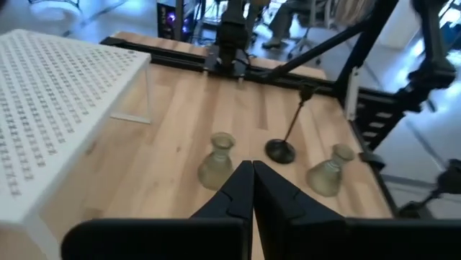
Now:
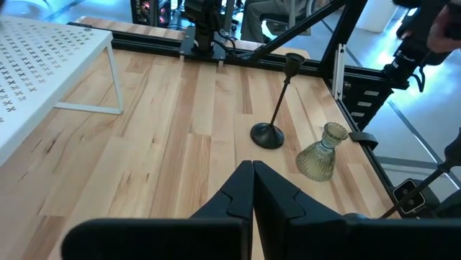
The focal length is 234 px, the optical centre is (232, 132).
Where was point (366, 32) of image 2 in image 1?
[387, 48]
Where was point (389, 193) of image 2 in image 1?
[392, 213]
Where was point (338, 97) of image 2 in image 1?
[351, 118]
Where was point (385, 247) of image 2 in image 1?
on the gripper
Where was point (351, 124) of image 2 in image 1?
[361, 145]
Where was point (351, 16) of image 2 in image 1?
[368, 40]
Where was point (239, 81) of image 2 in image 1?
[257, 97]
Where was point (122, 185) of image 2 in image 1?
[150, 187]
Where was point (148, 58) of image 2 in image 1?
[174, 72]
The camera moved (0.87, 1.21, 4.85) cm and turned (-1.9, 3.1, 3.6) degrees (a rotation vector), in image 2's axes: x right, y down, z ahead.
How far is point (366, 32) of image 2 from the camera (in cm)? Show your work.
Same point in image 1: (387, 48)
Lens distortion: small
Corrected for the turn = (387, 48) rotated by (1.9, -3.1, -3.6) degrees = (366, 33)
Shift in y = 33 - 32 = 1 px, too small to triangulate
Estimated depth: about 426.0 cm
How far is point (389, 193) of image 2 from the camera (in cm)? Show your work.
Same point in image 1: (392, 213)
Lens distortion: small
Corrected for the turn = (392, 213) rotated by (1.9, -3.1, -3.6) degrees = (377, 192)
Shift in x = 377 - 389 = -12 px
Pixels from centre = 377 - 232 = 145 px
Depth = (focal length * move right - pixels from centre * move ahead) / shift = (234 * 0.87 - 145 * 4.85) / (-12) = (203.58 - 703.25) / (-12) = -499.67 / (-12) = 41.6 cm
